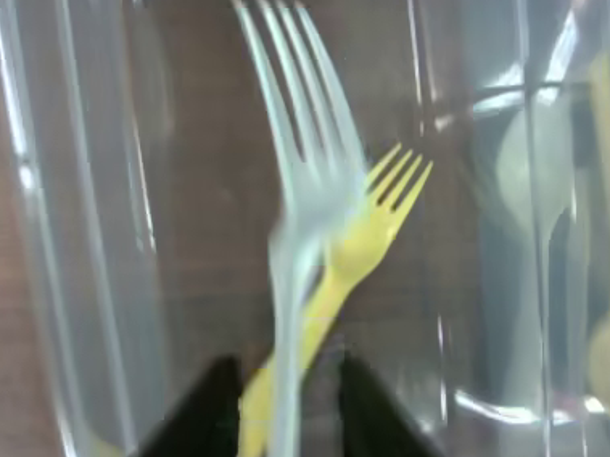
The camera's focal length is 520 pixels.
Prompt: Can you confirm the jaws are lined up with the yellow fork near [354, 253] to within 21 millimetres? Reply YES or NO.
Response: NO

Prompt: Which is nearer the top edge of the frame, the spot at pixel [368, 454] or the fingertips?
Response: the fingertips

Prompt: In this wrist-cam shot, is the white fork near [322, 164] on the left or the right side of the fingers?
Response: right

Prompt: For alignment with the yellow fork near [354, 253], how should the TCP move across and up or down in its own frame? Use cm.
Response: 2.4 centimetres right; 3.7 centimetres down

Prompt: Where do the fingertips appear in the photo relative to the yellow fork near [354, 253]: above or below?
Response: below

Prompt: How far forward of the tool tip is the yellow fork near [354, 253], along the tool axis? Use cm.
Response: 10.3 centimetres

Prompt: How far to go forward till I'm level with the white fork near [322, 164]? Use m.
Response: 0.120 metres

